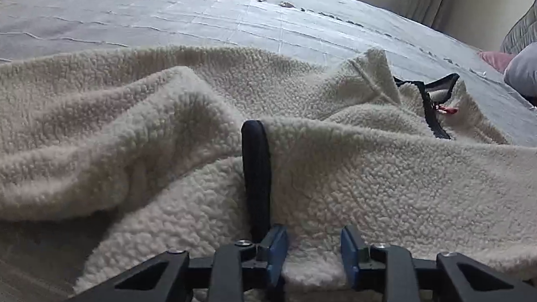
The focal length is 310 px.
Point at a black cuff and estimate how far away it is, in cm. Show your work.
Pixel: (257, 180)
Edge pixels: (244, 182), (271, 180)
Span in the image = sqrt((271 - 244)**2 + (182 - 180)**2) = 27 px
Physical span ~ 1.3 cm
Distance = focal length * physical span / span in the image = 310 * 1.3 / 27 = 14.9 cm
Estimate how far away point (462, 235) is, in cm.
18.3
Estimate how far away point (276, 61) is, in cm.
30.9
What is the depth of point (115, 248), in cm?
9.8
